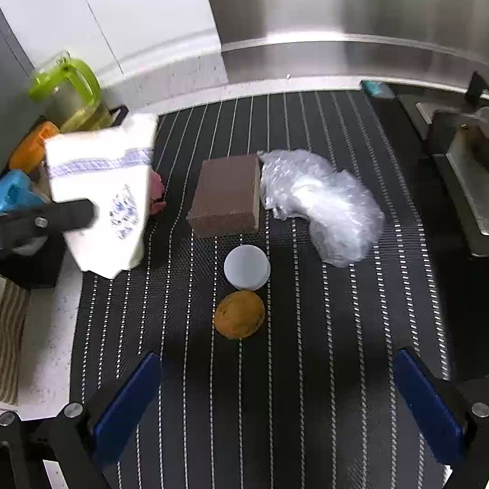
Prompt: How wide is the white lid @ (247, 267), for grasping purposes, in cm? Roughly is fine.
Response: about 3 centimeters

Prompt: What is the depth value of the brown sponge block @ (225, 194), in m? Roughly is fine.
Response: about 0.20 meters

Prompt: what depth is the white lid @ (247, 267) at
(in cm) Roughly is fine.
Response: about 19 centimeters

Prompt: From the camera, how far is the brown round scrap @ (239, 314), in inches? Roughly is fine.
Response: about 7 inches

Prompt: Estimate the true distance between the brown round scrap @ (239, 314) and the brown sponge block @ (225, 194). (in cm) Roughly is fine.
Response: about 9 centimeters

